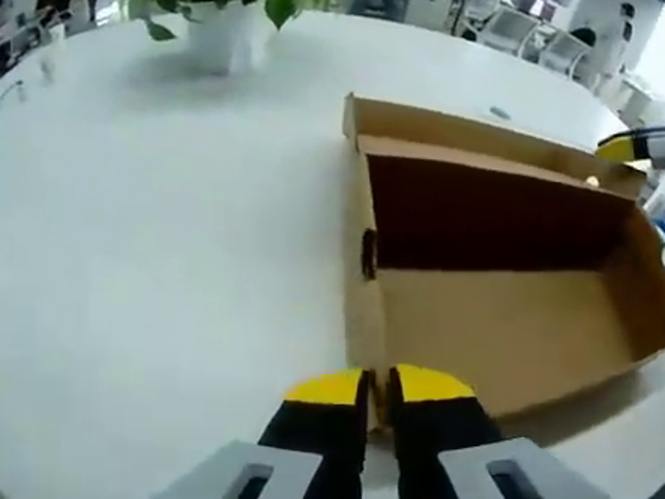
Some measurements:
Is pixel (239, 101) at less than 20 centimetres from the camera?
no

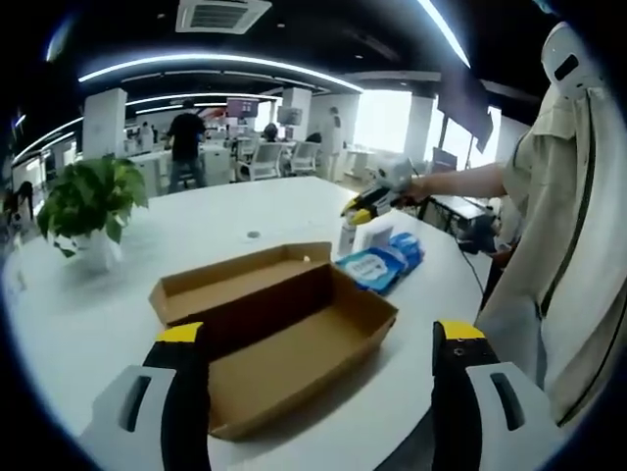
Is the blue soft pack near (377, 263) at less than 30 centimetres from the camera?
no

